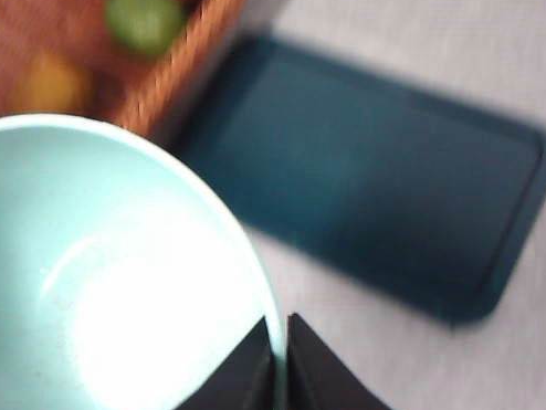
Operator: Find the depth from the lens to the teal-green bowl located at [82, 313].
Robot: Approximately 6.0 inches.
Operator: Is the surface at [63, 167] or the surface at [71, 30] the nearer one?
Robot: Pretty sure it's the surface at [63, 167].
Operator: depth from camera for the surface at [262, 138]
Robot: It's 15.4 inches away.
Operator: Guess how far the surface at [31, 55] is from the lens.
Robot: The camera is 17.6 inches from the surface at [31, 55].
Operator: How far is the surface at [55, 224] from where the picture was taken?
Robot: 5.8 inches, roughly.
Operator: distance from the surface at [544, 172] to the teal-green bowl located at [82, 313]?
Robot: I'd say 12.4 inches.
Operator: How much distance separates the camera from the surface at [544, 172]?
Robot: 13.5 inches, roughly.
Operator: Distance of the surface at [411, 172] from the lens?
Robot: The depth is 14.2 inches.
